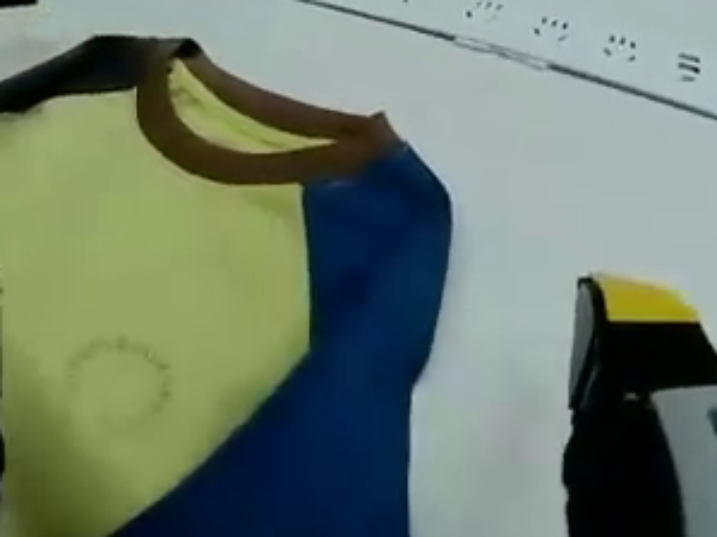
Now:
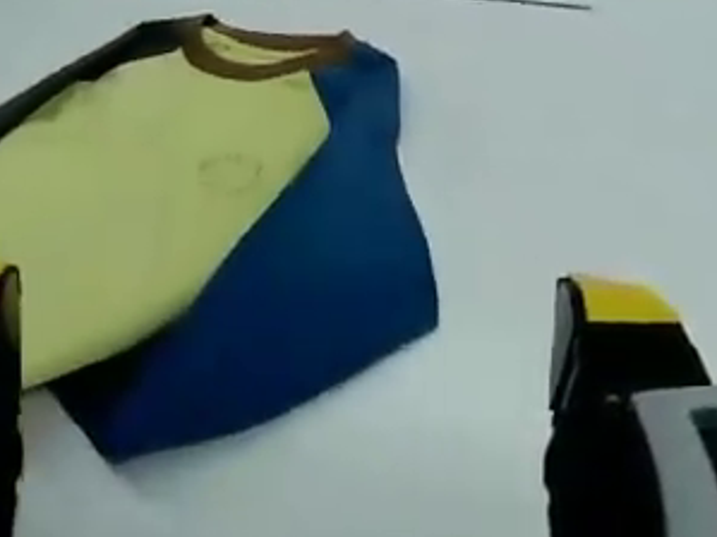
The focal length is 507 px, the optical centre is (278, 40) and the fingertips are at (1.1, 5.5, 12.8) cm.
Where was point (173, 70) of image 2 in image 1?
[111, 128]
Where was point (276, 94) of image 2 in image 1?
[238, 217]
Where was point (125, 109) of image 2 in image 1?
[37, 176]
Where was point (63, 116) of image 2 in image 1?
out of view
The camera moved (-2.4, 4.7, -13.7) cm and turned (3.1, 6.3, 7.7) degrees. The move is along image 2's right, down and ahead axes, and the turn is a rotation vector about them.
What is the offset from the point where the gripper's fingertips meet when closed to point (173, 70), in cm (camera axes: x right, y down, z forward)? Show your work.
Match in image 1: (111, 128)
Lens distortion: small
With the camera's turn undone = (111, 128) rotated by (-3.1, -6.3, -7.7) degrees = (60, 188)
Disparity in y = 188 − 70 = 118 px
Pixels from centre = 188 − 40 = 148 px
Depth = (focal length × move down − pixels from centre × move ahead) ÷ disparity = (507 × 4.7 − 148 × (-13.7)) ÷ 118 = (2382.9 − (-2027.6)) ÷ 118 = 4410.5 ÷ 118 = 37.4 cm
Right of the camera = (x − centre x) × depth ÷ focal length = (173 − 278) × 37.4 ÷ 507 = -7.7 cm
Down from the camera = (y − centre y) × depth ÷ focal length = (70 − 40) × 37.4 ÷ 507 = 2.2 cm
From the fingertips = (right, down, depth) − fingertips = (-7.7, 2.2, 37.4) − (1.1, 5.5, 12.8) = (-8.8, -3.3, 24.6) cm
Between the fingers? no
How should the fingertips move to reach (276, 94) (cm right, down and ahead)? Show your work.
Match in image 1: (238, 217)
Lens distortion: small
With the camera's turn undone = (238, 217) rotated by (-3.1, -6.3, -7.7) degrees = (207, 259)
Disparity in y = 259 − 94 = 165 px
Pixels from centre = 259 − 40 = 219 px
Depth = (focal length × move down − pixels from centre × move ahead) ÷ disparity = (507 × 4.7 − 219 × (-13.7)) ÷ 165 = (2382.9 − (-3000.3)) ÷ 165 = 5383.2 ÷ 165 = 32.6 cm
Right of the camera = (x − centre x) × depth ÷ focal length = (276 − 278) × 32.6 ÷ 507 = -0.1 cm
Down from the camera = (y − centre y) × depth ÷ focal length = (94 − 40) × 32.6 ÷ 507 = 3.5 cm
From the fingertips = (right, down, depth) − fingertips = (-0.1, 3.5, 32.6) − (1.1, 5.5, 12.8) = (-1.2, -2.0, 19.8) cm
Between the fingers? no
